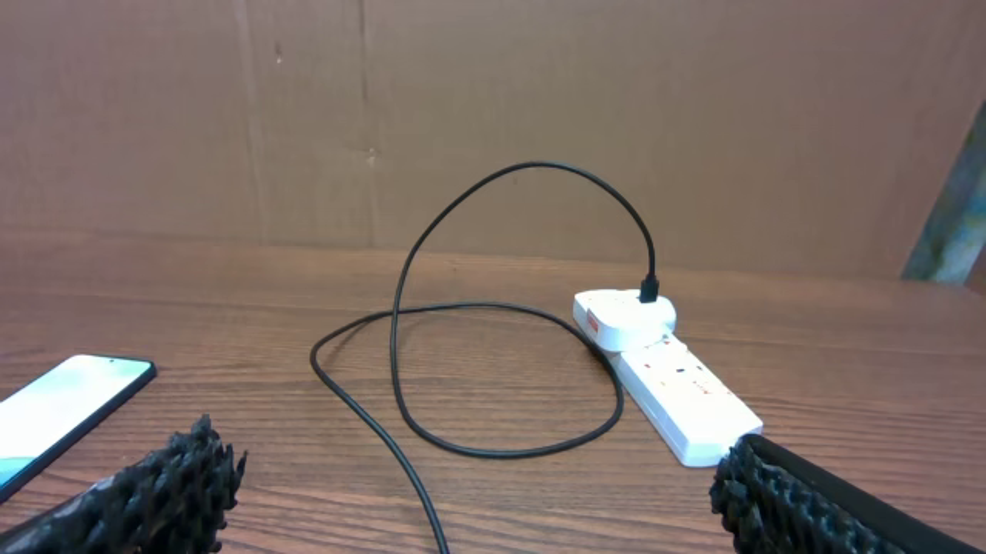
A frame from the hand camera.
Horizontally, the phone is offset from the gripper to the left.
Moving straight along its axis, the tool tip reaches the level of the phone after 8.3 inches.
